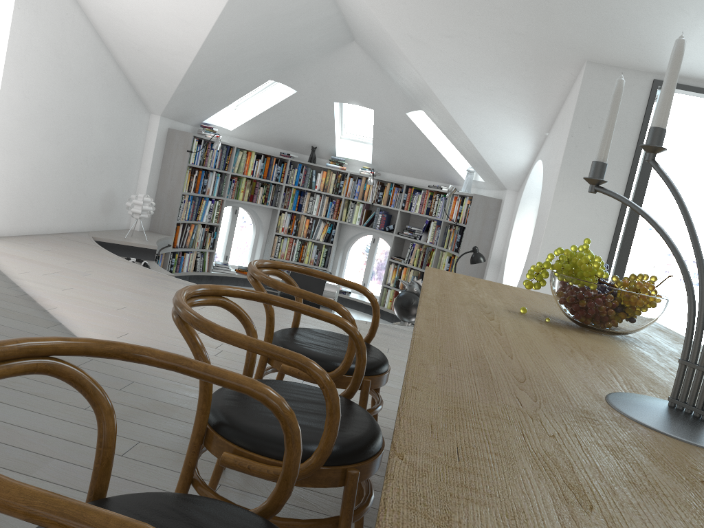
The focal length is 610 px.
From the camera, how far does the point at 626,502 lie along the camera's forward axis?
2.18ft

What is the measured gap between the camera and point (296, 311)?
5.93ft

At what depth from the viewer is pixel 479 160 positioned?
22.9 ft

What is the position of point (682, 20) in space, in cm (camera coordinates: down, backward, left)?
(-154, -416, -226)

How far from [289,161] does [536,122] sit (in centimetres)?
443

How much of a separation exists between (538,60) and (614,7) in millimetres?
776

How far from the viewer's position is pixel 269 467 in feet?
4.37

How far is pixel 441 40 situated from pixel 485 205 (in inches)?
111

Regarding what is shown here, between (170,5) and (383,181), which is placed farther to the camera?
(383,181)

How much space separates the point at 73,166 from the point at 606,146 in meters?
6.10

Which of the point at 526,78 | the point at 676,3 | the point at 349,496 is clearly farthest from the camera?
the point at 526,78

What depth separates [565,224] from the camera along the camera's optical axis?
485 centimetres

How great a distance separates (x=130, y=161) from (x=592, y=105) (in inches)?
207

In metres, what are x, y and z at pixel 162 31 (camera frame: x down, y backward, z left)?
(-2.06, -5.87, 1.83)

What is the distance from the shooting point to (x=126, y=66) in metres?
6.67

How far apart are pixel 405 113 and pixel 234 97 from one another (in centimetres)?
224

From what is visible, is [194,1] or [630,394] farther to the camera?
[194,1]

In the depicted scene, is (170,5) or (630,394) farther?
(170,5)

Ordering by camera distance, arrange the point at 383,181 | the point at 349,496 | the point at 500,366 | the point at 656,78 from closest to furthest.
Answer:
1. the point at 500,366
2. the point at 349,496
3. the point at 656,78
4. the point at 383,181

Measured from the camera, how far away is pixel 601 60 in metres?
4.71

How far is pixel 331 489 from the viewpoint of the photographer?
220 centimetres

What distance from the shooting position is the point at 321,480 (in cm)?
136

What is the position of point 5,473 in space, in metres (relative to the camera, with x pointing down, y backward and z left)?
(0.70, -1.86, 1.06)
